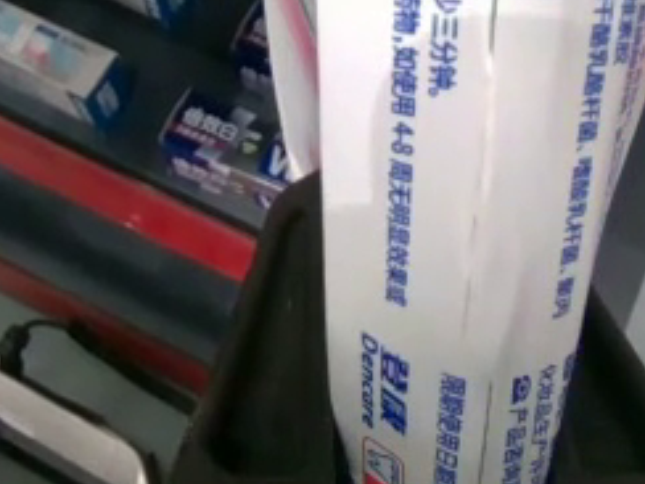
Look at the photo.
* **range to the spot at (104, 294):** 99 cm
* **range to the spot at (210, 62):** 63 cm
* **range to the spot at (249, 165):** 56 cm
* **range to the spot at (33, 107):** 64 cm
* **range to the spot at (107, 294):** 99 cm
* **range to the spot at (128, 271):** 98 cm
